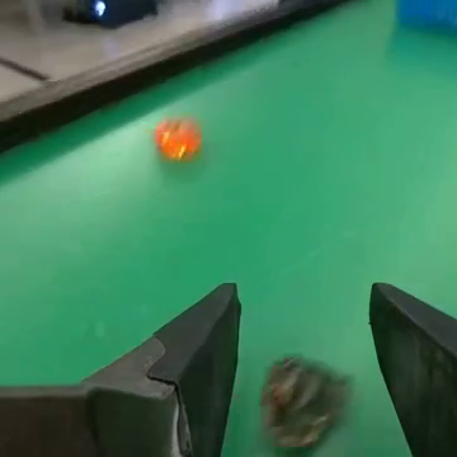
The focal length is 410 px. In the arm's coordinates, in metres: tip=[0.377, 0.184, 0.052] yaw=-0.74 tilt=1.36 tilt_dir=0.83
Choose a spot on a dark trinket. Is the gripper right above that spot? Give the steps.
Dark trinket: pixel (304, 401)
Where the gripper would land: (297, 377)
Gap right in the image ≈ 0.002 m
Gap up in the image ≈ -0.008 m
Image right, in the arm's axes = (cos(yaw), sin(yaw)) = (cos(-0.74), sin(-0.74)) = (0.738, -0.674)
Image up, in the arm's axes = (-sin(yaw), cos(yaw)) = (0.674, 0.738)
Move = gap right × image right + gap up × image up = 0.002 × (0.738, -0.674) + (-0.008) × (0.674, 0.738) = (-0.004, -0.007) m
Goal = tip + move = (0.377, 0.184) + (-0.004, -0.007) = (0.373, 0.177) m
Length of the move = √((-0.004)² + (-0.007)²) = 0.008 m
Lined up (within 0.02 m)? 0.008 < 0.02, so yes
